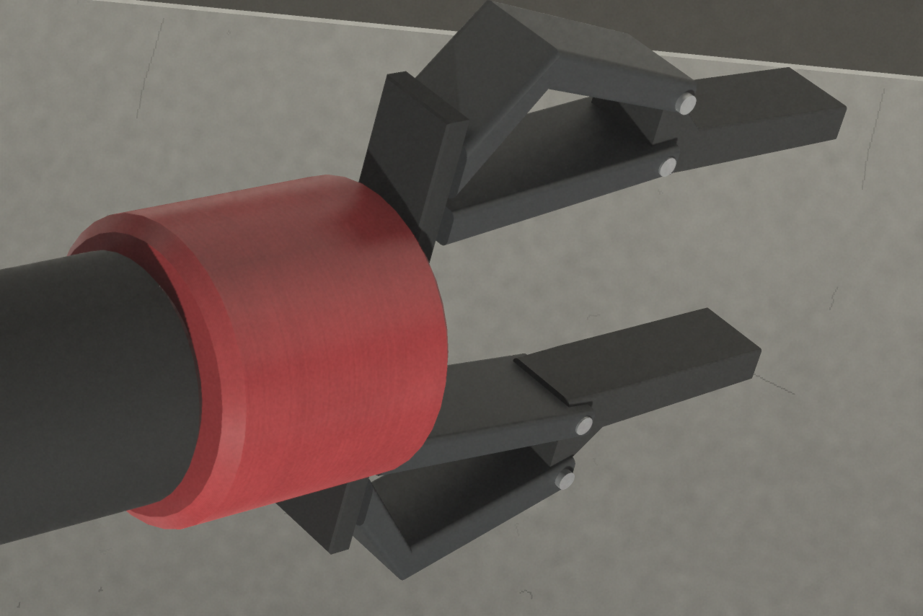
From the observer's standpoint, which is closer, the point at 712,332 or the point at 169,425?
the point at 169,425

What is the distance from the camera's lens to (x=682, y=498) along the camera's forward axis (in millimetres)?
932

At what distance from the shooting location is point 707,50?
1.299 meters

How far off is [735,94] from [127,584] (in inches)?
13.30

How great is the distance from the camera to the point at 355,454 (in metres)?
0.586

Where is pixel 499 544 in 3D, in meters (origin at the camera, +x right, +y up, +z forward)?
(0.012, -0.073, 0.930)

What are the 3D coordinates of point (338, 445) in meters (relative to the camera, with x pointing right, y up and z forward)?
(-0.024, -0.026, 0.580)

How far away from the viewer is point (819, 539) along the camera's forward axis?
93.0 cm

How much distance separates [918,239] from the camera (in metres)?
0.949

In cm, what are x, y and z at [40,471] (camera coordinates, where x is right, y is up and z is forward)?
(-7.5, -2.9, 53.6)

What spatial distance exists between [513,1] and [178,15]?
12.50 inches

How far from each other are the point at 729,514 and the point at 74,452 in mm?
421

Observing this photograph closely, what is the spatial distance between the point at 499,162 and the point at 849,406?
347 mm

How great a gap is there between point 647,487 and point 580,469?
2.1 centimetres

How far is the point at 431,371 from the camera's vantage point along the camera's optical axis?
1.931ft

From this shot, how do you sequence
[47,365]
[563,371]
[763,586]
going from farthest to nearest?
[763,586] → [563,371] → [47,365]

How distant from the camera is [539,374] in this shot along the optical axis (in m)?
0.671

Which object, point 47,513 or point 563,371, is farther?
point 563,371

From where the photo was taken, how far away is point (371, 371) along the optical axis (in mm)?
578

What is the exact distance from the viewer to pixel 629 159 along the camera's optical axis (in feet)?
2.054

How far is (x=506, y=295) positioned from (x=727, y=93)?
0.290m

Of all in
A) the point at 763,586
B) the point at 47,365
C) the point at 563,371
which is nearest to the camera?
the point at 47,365
